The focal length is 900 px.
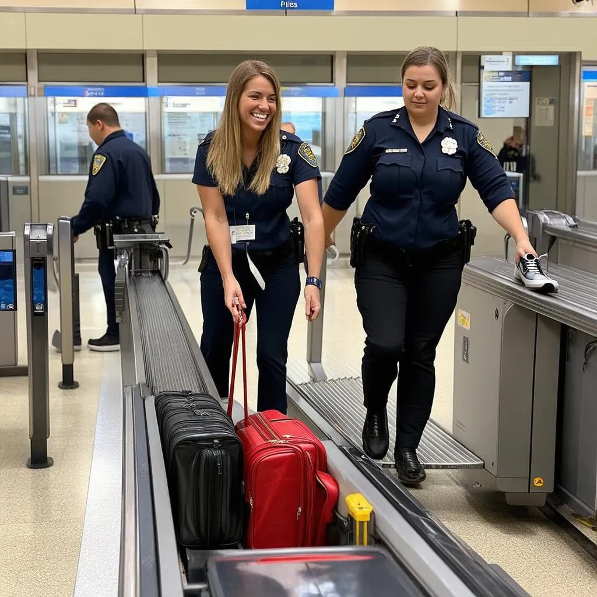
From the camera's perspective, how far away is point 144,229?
6.27 meters

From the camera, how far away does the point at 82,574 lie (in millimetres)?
3012

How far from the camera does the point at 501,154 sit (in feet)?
38.2

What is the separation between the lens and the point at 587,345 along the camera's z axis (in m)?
3.22

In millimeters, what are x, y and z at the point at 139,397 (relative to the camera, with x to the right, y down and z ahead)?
(-506, 317, 2881)

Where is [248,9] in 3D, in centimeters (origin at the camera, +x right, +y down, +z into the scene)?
(-60, -349, 1089)

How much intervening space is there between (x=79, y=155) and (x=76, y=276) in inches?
212

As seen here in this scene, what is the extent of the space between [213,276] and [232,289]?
32 centimetres

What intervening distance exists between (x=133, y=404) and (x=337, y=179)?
4.02 ft

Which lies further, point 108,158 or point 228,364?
point 108,158

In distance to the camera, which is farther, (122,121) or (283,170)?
(122,121)

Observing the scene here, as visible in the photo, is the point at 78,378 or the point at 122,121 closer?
the point at 78,378

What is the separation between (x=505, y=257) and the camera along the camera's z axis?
4094 mm

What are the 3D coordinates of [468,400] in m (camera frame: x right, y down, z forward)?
(0.71, 0.43, 3.79)

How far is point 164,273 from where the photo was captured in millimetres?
5367

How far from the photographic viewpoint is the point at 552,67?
11422 mm

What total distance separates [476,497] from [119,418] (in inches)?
79.2

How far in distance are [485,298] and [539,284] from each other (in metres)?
0.39

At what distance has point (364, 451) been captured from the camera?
3.65 m

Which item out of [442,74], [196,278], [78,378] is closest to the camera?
[442,74]

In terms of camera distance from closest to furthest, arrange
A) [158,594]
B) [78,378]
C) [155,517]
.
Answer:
[158,594]
[155,517]
[78,378]

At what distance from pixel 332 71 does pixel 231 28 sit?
53.9 inches

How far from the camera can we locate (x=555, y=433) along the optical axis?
11.4 ft
